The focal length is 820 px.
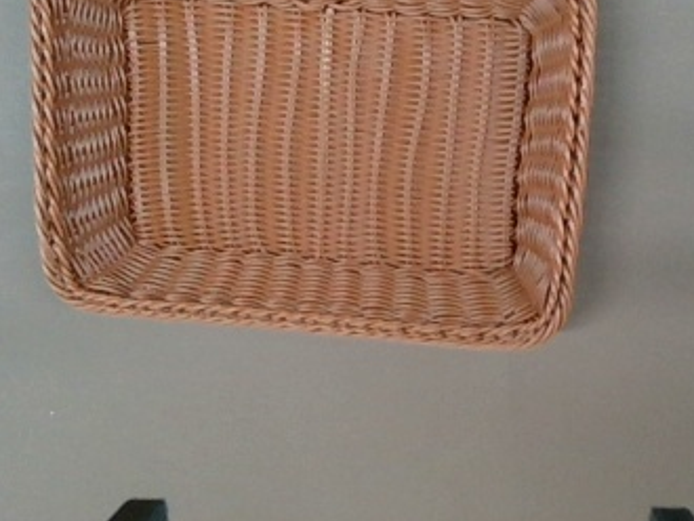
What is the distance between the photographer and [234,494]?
0.638m

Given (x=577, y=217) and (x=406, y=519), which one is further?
(x=406, y=519)

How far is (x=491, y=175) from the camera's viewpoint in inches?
21.68

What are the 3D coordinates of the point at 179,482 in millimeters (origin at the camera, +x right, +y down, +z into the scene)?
(-124, 168, 644)

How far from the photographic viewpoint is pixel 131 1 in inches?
22.43

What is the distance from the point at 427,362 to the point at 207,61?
0.854 ft

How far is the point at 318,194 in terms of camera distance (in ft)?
1.889

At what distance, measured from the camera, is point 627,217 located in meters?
0.543

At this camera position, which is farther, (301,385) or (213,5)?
(301,385)

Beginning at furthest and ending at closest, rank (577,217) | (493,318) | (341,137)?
(341,137)
(493,318)
(577,217)

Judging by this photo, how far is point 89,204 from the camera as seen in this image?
578 millimetres

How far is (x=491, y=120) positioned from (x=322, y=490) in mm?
303

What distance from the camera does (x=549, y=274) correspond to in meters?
0.509

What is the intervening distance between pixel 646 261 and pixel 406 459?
8.97 inches

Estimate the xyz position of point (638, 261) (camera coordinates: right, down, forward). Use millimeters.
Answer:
(203, 1, 548)

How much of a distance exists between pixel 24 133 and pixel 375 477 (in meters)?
0.354

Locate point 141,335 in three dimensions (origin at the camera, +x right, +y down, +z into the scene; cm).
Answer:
(-14.8, 5.4, 62.4)

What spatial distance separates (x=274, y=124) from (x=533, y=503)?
1.095 feet

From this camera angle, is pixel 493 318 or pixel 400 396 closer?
pixel 493 318

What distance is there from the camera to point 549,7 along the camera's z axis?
48.8cm

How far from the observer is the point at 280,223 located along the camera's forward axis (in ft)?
1.921

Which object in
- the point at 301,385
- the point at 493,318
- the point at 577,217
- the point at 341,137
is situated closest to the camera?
the point at 577,217

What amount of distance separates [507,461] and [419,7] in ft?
1.079
